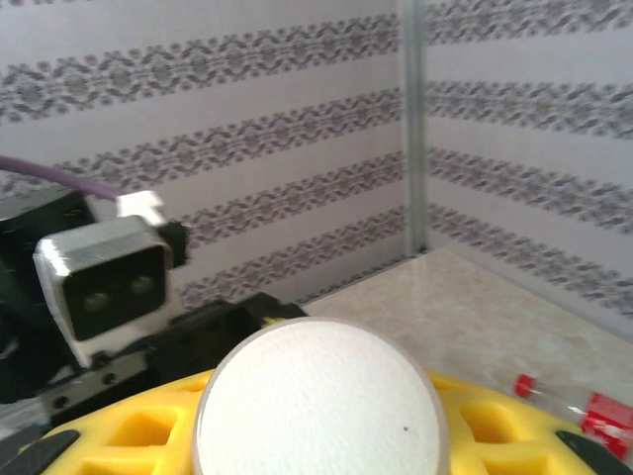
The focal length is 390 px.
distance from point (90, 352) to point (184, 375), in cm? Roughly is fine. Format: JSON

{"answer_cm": 5}

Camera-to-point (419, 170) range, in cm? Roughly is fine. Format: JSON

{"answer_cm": 88}

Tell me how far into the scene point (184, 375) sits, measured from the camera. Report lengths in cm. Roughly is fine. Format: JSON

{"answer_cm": 20}

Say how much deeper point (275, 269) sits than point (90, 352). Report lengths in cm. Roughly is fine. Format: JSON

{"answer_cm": 63}

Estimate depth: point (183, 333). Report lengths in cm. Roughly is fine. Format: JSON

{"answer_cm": 19}

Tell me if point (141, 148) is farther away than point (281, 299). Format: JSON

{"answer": false}

